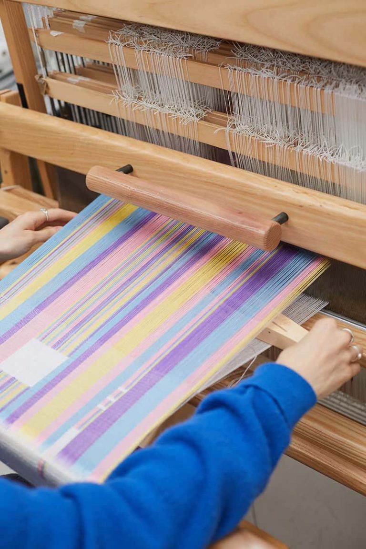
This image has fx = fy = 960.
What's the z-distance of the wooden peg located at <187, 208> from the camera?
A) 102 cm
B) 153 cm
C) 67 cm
B
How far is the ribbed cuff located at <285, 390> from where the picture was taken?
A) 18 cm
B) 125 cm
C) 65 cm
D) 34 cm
B
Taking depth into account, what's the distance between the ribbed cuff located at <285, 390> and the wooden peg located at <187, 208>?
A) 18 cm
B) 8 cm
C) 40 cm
C
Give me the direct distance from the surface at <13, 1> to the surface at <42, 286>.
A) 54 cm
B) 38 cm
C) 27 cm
A
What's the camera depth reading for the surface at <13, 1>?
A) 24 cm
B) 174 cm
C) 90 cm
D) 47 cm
B
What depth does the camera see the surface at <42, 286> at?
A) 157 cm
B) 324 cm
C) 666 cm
A
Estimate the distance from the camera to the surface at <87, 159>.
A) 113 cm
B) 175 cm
B
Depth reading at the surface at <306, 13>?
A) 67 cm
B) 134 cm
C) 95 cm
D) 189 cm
B
